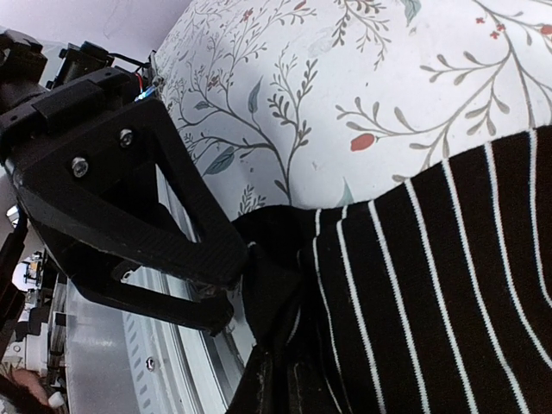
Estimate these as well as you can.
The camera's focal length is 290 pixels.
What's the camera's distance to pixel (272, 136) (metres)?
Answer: About 0.148 m.
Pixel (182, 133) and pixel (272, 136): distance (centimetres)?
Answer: The distance is about 12.6 cm.
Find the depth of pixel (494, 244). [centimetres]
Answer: Somewhere near 5.9 cm.
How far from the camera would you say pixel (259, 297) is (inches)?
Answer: Pixel (259, 297) sits about 3.8 in away.
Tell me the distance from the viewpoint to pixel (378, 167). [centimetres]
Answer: Looks like 10.0 cm.
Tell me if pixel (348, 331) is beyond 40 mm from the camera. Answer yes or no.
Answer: yes
